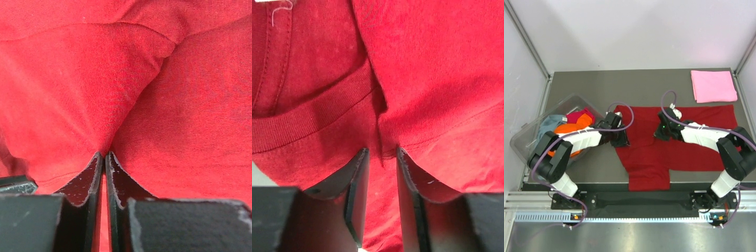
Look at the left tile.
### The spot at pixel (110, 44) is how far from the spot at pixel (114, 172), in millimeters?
78 mm

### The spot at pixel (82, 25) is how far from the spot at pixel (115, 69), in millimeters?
36 mm

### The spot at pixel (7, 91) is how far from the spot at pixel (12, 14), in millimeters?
70 mm

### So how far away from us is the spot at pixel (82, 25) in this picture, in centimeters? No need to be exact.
13 cm

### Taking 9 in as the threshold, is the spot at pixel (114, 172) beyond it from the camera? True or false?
False

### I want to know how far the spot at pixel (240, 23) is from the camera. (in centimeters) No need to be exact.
11 cm

